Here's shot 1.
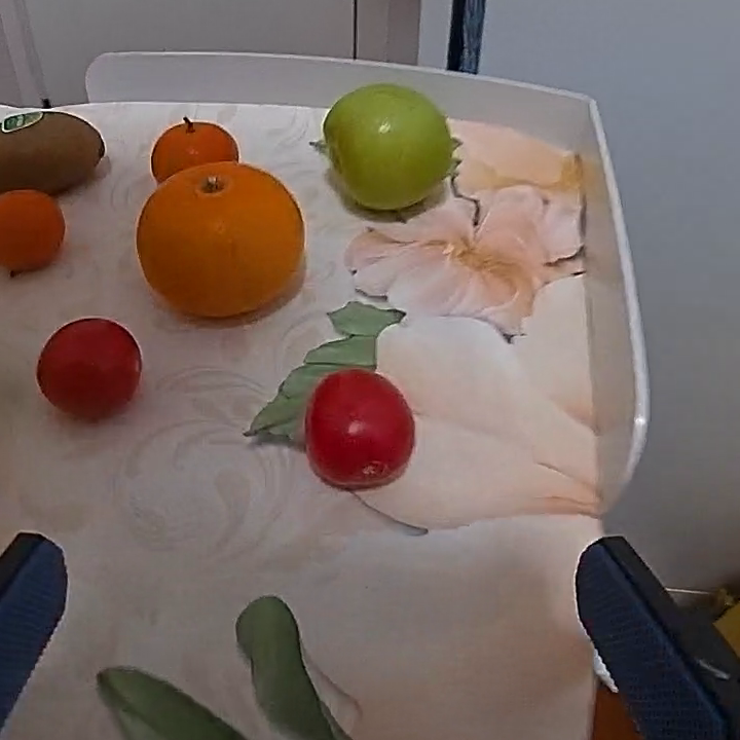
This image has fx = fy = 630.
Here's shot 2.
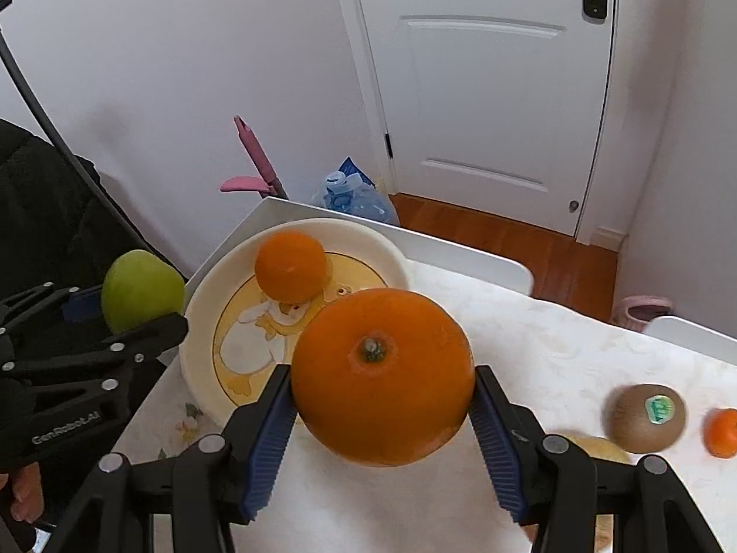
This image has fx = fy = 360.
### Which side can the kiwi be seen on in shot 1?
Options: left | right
left

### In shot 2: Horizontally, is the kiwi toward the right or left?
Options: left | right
right

